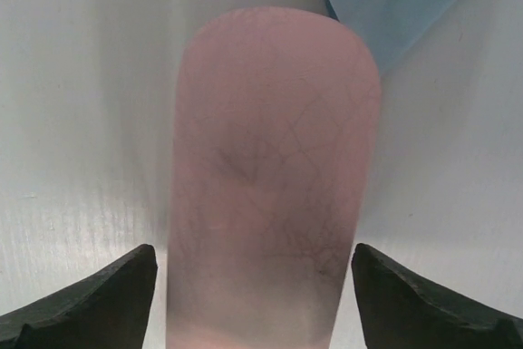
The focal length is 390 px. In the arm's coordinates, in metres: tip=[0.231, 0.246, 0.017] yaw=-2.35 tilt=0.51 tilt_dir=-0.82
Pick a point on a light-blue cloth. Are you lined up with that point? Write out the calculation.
Light-blue cloth: at (390, 15)
Going straight down, the gripper lands at: (254, 251)
Offset right in the image ≈ 0.043 m
Offset up in the image ≈ 0.082 m
Image right, in the arm's axes = (cos(yaw), sin(yaw)) = (cos(-2.35), sin(-2.35)) = (-0.703, -0.711)
Image up, in the arm's axes = (-sin(yaw), cos(yaw)) = (0.711, -0.703)
Move = offset right * image right + offset up * image up = 0.043 * (-0.703, -0.711) + 0.082 * (0.711, -0.703) = (0.028, -0.088) m
Target = tip + move = (0.231, 0.246) + (0.028, -0.088) = (0.259, 0.158) m
Distance to move = sqrt(0.028^2 + (-0.088)^2) = 0.092 m
Lined up (within 0.02 m)? 0.092 >= 0.02, so no
